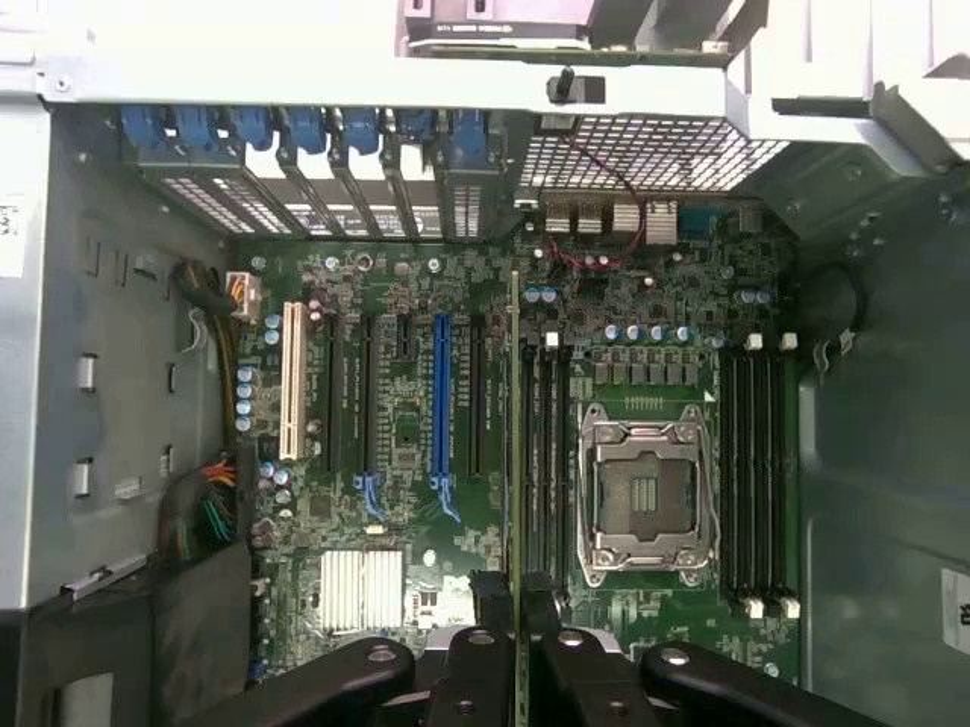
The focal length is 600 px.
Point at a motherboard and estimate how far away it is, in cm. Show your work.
Position in the image: (652, 385)
Endpoints: (256, 447), (794, 444)
Size in the image = sqrt((794 - 256)**2 + (447 - 444)**2) = 538 px
Actual size ~ 30.8 cm
Depth = focal length * actual size / size in the image = 600 * 30.8 / 538 = 34.3 cm
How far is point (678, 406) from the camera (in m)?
0.345
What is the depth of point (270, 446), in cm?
33.2
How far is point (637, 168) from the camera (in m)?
0.284
